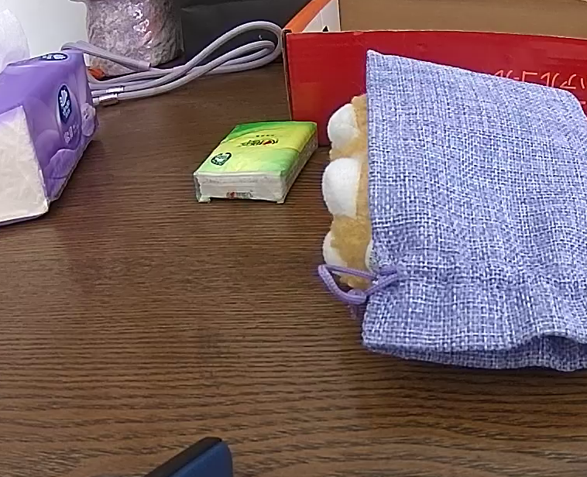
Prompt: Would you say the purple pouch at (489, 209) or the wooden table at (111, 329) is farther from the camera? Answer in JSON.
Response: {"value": "wooden table"}

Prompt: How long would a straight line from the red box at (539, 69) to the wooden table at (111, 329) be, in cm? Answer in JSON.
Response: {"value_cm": 25.2}

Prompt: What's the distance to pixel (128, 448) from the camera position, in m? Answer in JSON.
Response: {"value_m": 0.166}

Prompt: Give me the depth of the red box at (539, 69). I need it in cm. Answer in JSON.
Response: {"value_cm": 29.0}

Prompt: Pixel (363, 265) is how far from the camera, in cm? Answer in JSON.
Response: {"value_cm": 18.0}

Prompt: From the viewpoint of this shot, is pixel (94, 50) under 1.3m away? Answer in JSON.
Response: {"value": true}

